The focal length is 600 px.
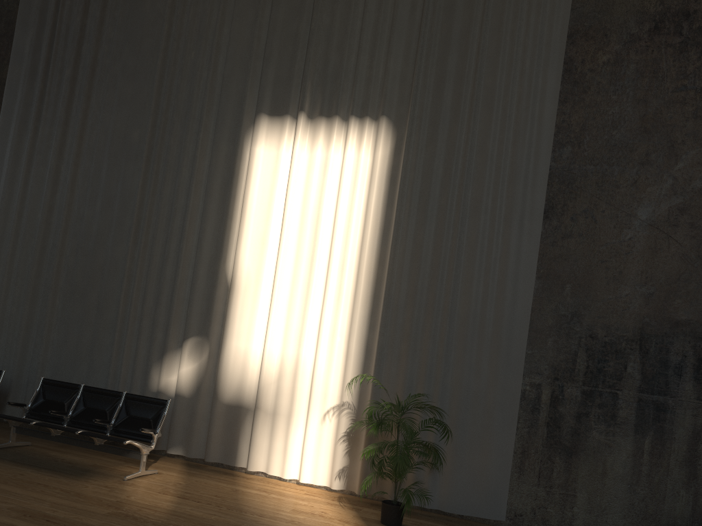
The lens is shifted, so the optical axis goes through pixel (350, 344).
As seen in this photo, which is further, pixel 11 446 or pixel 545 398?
pixel 11 446

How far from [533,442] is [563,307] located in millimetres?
1494

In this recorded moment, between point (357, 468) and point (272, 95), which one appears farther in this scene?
point (272, 95)

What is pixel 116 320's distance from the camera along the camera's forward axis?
310 inches

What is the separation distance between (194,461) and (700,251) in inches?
246

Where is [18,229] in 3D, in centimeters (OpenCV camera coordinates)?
(-468, -163, 849)

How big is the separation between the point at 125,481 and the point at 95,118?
511cm

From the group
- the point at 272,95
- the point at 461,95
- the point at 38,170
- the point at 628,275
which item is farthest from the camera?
the point at 38,170

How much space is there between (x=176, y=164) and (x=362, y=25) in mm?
2908

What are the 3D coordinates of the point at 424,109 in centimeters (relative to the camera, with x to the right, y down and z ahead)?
(84, -270, 693)

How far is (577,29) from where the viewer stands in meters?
6.67

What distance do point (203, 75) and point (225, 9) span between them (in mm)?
895

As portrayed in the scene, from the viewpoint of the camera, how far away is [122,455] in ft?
21.5

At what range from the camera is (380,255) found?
6985 millimetres

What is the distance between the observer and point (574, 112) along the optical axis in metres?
6.62

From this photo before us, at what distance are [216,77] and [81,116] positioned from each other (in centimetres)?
204

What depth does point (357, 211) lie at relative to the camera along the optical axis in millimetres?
7084

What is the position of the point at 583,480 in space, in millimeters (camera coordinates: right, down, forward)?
(2439, 1431, 6331)

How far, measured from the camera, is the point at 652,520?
20.1 ft

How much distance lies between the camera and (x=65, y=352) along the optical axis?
8.12 m

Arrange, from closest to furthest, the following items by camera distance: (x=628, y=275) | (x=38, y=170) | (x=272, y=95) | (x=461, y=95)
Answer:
(x=628, y=275)
(x=461, y=95)
(x=272, y=95)
(x=38, y=170)

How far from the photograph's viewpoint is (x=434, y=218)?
682cm

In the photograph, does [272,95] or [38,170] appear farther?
[38,170]
